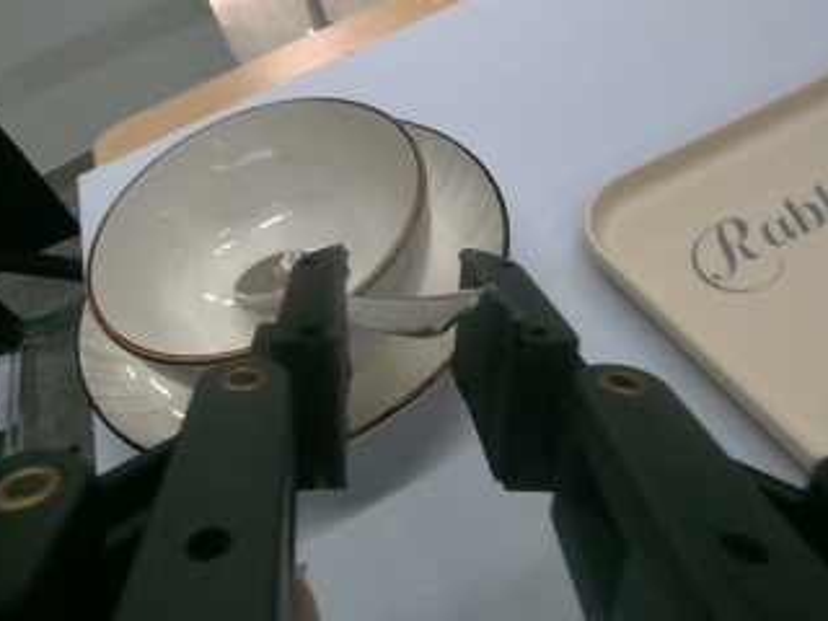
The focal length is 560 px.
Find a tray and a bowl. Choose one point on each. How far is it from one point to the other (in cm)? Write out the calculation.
Tray: at (751, 231), depth ≈ 21.2 cm
Bowl: at (298, 174), depth ≈ 22.1 cm
Difference in the image plane ≈ 17.4 cm
Depth difference = 22.1 − 21.2 = 0.9 cm
Total distance = √(difference in the image plane² + depth difference²) = √(17.4² + 0.9²) = 17.4 cm
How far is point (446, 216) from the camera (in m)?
0.242
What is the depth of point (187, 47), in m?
1.645
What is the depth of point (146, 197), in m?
0.209
